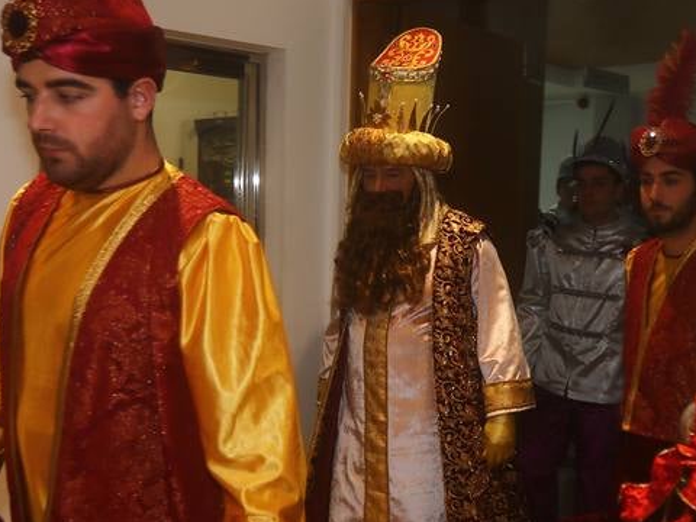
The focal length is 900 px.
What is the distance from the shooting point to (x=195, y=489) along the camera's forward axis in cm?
146

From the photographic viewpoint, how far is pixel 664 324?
2842mm

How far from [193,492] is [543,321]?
2314 millimetres

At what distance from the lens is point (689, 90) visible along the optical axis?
2810 mm

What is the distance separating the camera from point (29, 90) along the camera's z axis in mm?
1529

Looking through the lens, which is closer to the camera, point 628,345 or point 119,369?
point 119,369

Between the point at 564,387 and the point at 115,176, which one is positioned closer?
the point at 115,176

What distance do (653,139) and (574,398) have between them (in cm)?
106

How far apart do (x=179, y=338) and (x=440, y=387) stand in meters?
1.22

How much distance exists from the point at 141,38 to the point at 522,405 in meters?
1.48

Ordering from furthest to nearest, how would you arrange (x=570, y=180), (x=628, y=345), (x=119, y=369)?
1. (x=570, y=180)
2. (x=628, y=345)
3. (x=119, y=369)

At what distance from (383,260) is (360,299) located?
0.13m

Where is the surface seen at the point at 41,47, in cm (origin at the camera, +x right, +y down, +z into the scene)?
(-47, -32, 148)

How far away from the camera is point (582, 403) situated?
332cm

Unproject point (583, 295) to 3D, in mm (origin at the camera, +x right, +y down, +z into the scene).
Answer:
(909, 138, 3396)

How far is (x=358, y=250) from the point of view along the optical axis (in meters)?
2.69

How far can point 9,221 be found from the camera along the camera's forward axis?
1.75 m

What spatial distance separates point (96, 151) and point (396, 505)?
1.50 meters

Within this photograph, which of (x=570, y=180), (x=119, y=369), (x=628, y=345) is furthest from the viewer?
(x=570, y=180)

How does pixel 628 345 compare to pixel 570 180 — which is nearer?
pixel 628 345

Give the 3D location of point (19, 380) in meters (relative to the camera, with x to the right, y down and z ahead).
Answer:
(-0.54, 0.21, 1.56)

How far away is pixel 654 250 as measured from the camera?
2.98 metres

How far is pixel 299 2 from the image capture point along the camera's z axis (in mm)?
3628
